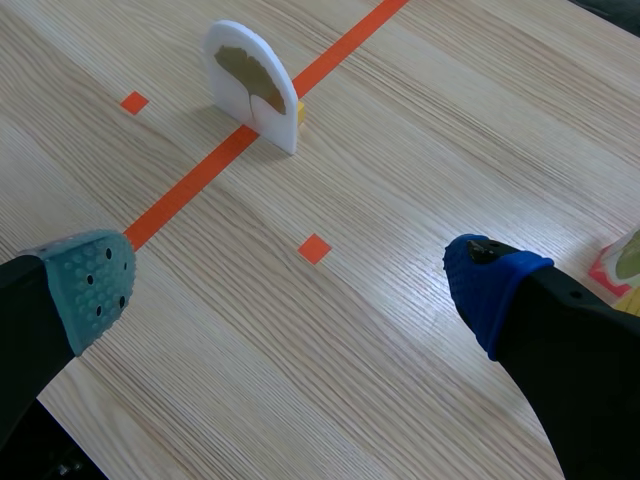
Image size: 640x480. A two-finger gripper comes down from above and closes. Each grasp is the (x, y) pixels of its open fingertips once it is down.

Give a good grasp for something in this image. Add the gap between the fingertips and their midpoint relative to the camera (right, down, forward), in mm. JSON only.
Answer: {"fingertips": [[204, 76], [269, 41]], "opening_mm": 57, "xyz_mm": [-66, -133, 288]}

